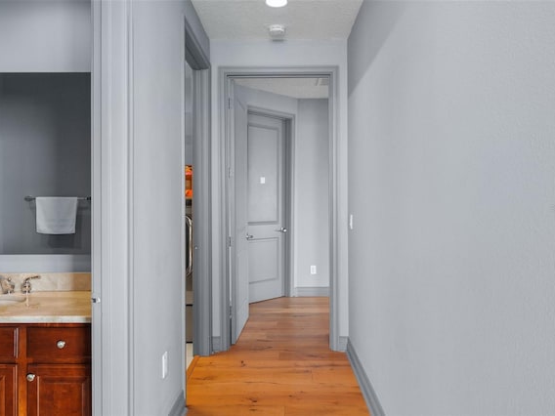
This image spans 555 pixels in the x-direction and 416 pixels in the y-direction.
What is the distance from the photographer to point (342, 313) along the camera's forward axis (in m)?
3.78

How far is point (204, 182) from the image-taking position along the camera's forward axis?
369 centimetres

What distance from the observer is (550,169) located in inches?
36.5

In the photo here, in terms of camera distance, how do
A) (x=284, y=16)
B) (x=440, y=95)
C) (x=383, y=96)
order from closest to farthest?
(x=440, y=95) < (x=383, y=96) < (x=284, y=16)

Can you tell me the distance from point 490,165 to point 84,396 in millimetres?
1708

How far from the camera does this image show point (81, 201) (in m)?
2.63

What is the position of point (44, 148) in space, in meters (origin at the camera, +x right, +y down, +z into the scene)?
(-1.30, -0.33, 2.59)

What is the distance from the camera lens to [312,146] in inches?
232

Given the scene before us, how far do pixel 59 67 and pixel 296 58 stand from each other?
1.99 m

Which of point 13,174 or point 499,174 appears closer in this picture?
point 499,174

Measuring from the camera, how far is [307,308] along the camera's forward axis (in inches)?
208

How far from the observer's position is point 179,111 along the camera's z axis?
2740 millimetres

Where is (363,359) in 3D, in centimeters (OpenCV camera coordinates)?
(56, 98, 303)

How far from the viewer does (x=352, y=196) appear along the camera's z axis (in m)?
3.49

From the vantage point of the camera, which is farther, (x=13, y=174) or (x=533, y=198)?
(x=13, y=174)

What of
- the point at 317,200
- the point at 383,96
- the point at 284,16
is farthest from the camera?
the point at 317,200

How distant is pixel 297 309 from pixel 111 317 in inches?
142

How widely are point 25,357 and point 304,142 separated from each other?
4.48 m

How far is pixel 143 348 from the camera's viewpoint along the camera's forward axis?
2.03 metres

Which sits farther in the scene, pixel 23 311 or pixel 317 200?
pixel 317 200

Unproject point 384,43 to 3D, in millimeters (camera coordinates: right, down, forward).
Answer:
(541, -832, 2369)

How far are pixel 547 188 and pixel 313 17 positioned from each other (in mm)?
2665

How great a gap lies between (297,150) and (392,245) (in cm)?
374
